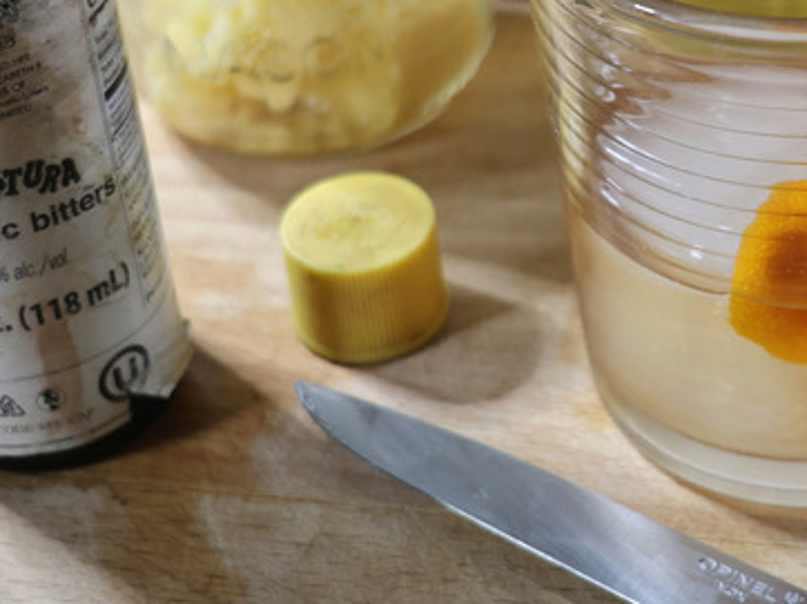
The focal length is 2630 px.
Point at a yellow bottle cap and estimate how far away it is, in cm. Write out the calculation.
Pixel: (364, 266)
Opposite edges: (348, 174), (377, 359)
Span in pixels = √((377 − 348)² + (359 − 174)²) = 187 px
Actual span ≈ 3.0 cm
Distance from the camera = focal length × actual span ÷ span in pixels = 2630 × 3.0 ÷ 187 = 42.2 cm
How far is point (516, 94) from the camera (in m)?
0.487
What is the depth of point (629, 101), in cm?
36.6
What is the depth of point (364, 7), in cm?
44.7
